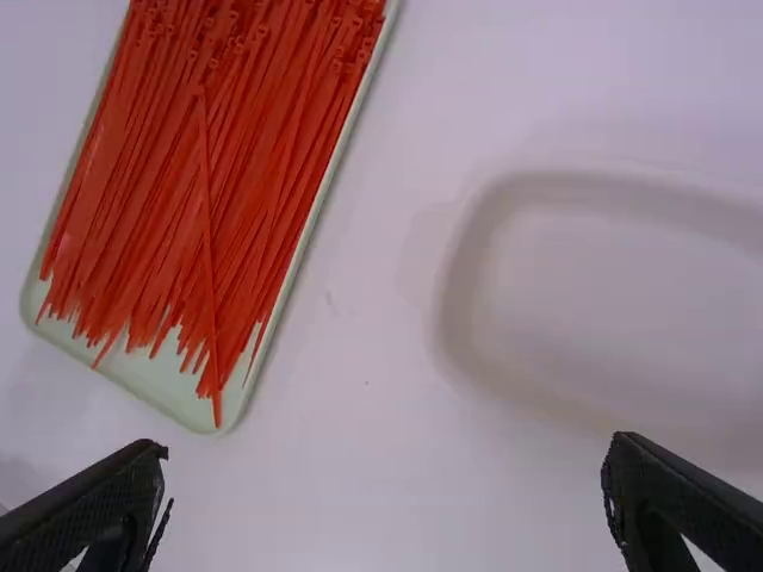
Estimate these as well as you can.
How far must I push the gripper forward so the fingertips line up with the smooth white dish @ (459, 299), in centimetres? Just the number.

18.2

Side of the smooth white dish @ (459, 299) with respect to the end effector: left or right?

right

